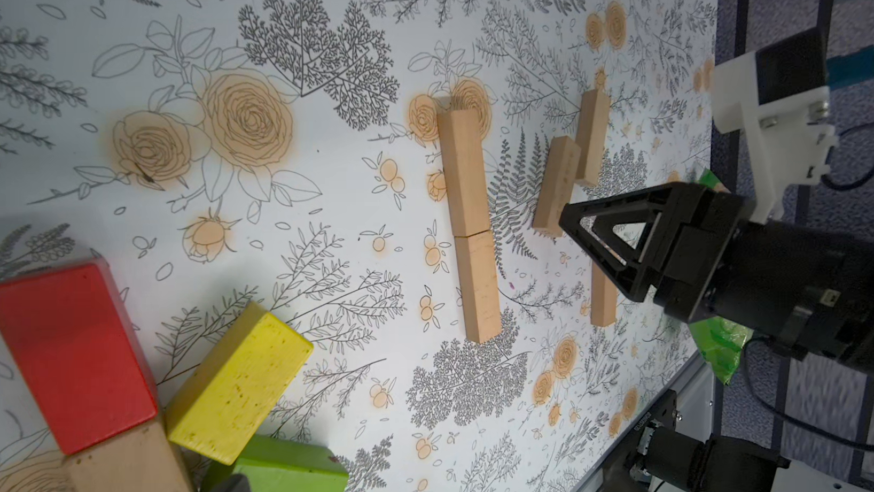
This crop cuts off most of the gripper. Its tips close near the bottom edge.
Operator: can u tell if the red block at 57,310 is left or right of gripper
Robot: left
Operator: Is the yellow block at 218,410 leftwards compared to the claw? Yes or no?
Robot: yes
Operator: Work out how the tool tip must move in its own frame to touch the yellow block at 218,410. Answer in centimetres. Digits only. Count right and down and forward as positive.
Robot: (-8.4, 2.3, 4.9)
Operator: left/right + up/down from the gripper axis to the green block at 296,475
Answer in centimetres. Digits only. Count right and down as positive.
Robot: (-6.0, 6.7)
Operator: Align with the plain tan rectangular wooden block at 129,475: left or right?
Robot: left
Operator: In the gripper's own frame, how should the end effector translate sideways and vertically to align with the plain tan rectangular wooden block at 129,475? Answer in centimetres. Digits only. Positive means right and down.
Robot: (-10.9, 3.2)
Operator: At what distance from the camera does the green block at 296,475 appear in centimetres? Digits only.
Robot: 17.4
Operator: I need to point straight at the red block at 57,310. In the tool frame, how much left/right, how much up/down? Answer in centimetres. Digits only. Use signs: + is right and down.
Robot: (-12.0, -2.7)
